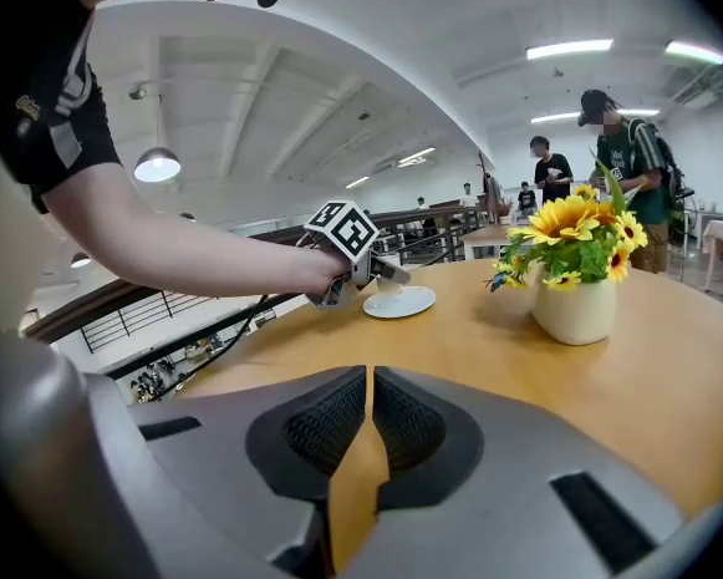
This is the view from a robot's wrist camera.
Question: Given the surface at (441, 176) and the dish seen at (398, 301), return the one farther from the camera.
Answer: The surface at (441, 176), by depth.

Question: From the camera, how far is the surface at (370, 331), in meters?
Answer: Roughly 0.32 metres.

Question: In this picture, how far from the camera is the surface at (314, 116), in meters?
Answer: I'd estimate 3.15 metres.

